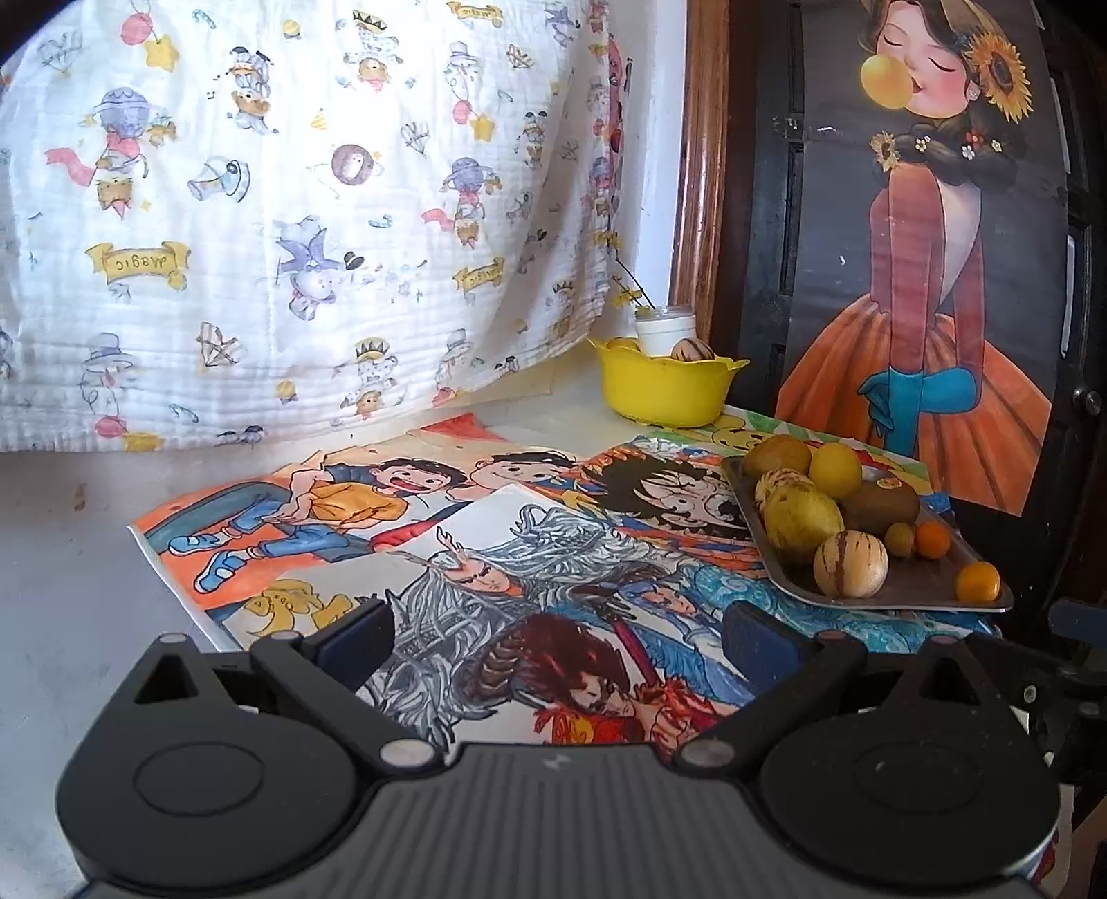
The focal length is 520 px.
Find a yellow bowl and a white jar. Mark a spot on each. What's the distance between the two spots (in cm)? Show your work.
Yellow bowl: pixel (643, 388), depth ≈ 63.3 cm
White jar: pixel (666, 326), depth ≈ 62.3 cm
Offset across the image ≈ 8.6 cm
Depth offset = 63.3 - 62.3 = 1.0 cm
Distance = √(offset across the image² + depth offset²) = √(8.6² + 1.0²) = 8.7 cm
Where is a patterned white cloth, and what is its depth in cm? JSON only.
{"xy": [270, 220], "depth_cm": 27.5}
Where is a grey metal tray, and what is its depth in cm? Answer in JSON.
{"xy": [920, 585], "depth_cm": 30.5}
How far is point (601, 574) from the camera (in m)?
0.301
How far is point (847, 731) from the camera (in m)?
0.058
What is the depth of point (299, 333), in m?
0.320
